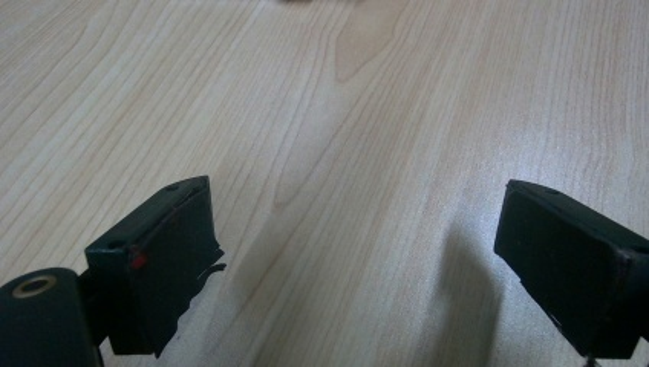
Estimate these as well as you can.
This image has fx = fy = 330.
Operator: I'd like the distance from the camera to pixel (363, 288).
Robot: 10.4 cm
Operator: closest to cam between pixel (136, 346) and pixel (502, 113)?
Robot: Pixel (136, 346)
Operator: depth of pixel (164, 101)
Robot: 13.9 cm
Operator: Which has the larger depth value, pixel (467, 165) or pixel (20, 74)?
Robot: Pixel (20, 74)
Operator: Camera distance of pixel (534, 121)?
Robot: 12.4 cm
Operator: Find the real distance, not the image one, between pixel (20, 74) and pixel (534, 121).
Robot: 22.1 cm
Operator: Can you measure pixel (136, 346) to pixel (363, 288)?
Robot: 6.3 cm
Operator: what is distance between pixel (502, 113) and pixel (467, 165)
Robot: 2.8 cm
